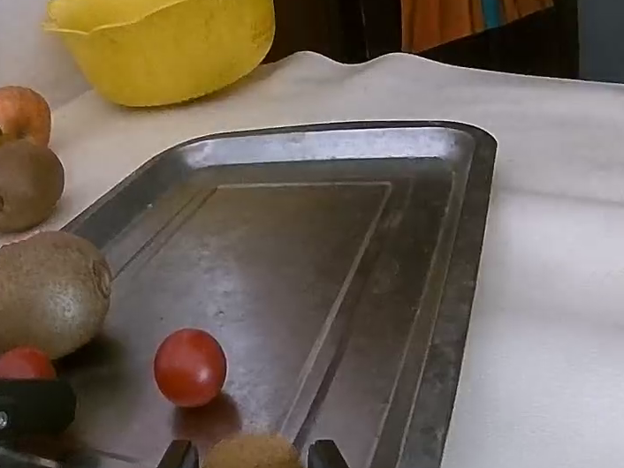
<question>Sorting the kiwi and the tomato seen at 190,366 by pixel row counted from the top, smallest first, which ends up first in the list: the tomato seen at 190,366 or the kiwi?</question>
<answer>The kiwi</answer>
<question>Which way should I push the tomato seen at 190,366 to get it farther from the kiwi: left or right, from the camera's view?</question>
<answer>Right</answer>
<question>To stack the tomato seen at 190,366 on top of the kiwi, which way across the picture must the tomato seen at 190,366 be moved, right or left?</question>
<answer>Left</answer>
